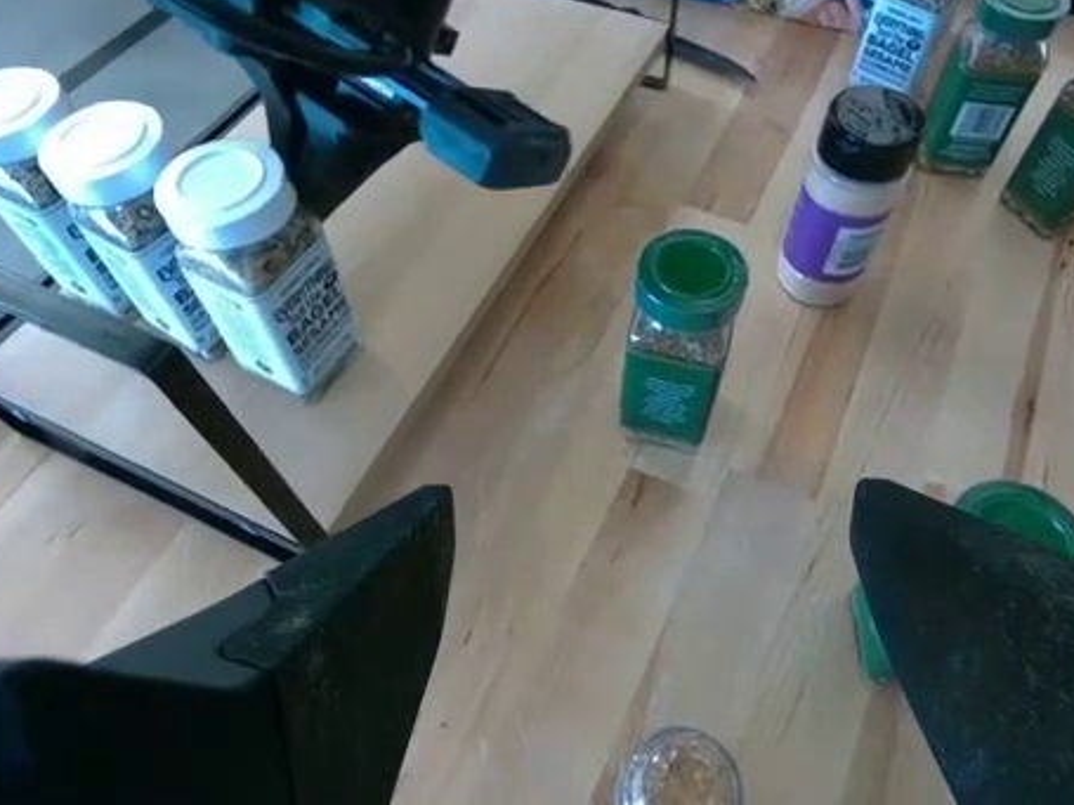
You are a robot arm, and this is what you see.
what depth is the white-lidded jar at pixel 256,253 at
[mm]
264 mm
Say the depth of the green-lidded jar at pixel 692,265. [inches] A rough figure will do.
12 in
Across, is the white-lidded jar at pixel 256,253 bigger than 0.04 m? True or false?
True
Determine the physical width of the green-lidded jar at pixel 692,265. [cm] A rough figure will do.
4 cm
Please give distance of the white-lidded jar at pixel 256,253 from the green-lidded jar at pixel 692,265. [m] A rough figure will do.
0.16 m
